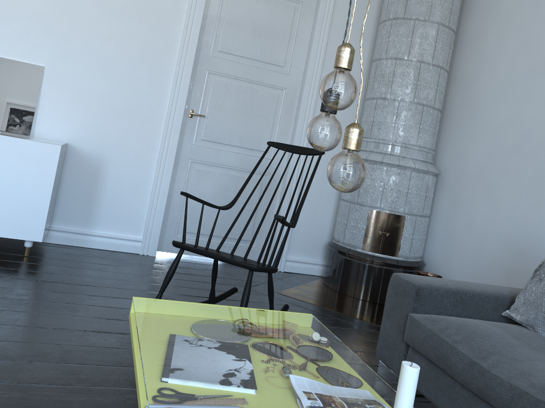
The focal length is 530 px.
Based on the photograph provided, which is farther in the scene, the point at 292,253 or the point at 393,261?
the point at 292,253

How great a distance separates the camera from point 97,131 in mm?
3855

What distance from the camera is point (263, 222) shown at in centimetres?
439

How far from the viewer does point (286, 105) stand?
431cm

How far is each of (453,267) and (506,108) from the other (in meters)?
1.19

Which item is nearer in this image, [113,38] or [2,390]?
[2,390]

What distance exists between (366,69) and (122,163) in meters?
2.16

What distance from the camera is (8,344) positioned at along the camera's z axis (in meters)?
2.11

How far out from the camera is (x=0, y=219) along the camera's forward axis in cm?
324

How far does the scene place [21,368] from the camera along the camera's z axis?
195 cm

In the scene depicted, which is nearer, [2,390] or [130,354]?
[2,390]

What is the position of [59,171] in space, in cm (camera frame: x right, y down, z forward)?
(-222, -34, 551)

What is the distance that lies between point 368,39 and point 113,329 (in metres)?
3.15

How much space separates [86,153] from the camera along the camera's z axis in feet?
12.6

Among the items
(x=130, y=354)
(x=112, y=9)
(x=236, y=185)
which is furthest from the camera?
(x=236, y=185)

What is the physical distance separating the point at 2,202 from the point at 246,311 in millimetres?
6588

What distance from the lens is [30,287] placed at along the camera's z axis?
112 inches

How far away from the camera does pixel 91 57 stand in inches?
148

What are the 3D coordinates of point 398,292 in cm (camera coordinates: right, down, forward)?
(57, 39, 243)

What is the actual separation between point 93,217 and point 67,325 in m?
1.63

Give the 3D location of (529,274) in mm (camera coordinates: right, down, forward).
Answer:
(1537, 416, 3211)

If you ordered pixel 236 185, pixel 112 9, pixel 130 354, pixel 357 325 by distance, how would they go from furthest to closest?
pixel 236 185 > pixel 112 9 > pixel 357 325 > pixel 130 354

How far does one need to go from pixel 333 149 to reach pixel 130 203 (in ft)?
5.61
